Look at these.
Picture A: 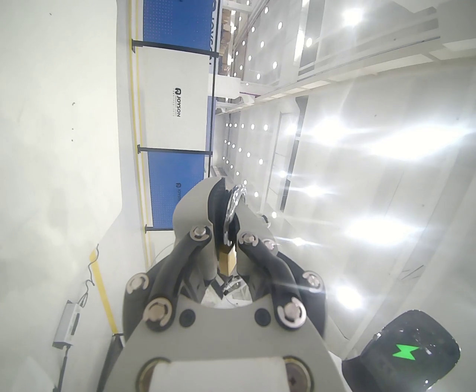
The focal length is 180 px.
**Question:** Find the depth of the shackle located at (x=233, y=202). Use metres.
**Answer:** 0.11 m

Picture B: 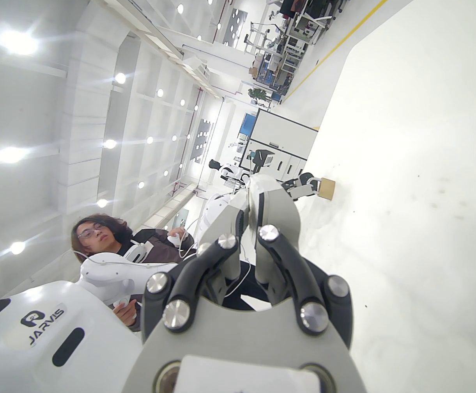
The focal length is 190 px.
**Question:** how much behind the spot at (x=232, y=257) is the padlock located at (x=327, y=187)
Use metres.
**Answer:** 0.33 m

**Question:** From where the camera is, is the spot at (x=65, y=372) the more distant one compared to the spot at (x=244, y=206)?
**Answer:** Yes

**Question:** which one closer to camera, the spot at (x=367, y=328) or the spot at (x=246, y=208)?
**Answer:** The spot at (x=246, y=208)

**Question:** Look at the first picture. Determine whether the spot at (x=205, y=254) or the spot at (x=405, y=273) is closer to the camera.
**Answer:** The spot at (x=205, y=254)

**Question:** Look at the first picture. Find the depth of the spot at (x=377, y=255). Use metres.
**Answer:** 3.76 m

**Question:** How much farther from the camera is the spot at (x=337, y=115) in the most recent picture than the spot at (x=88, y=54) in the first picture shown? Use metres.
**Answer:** 0.18 m

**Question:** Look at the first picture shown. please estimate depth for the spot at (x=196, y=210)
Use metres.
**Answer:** 0.10 m

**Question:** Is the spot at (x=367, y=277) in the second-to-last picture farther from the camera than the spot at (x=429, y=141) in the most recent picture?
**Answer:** Yes

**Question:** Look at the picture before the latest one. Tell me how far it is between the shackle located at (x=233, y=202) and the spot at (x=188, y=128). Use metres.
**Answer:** 2.92 m

